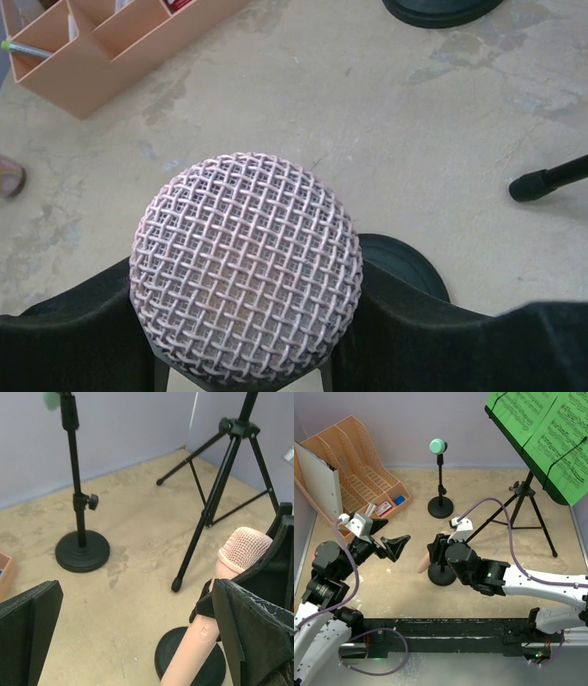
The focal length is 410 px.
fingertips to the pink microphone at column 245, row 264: 8.6 cm
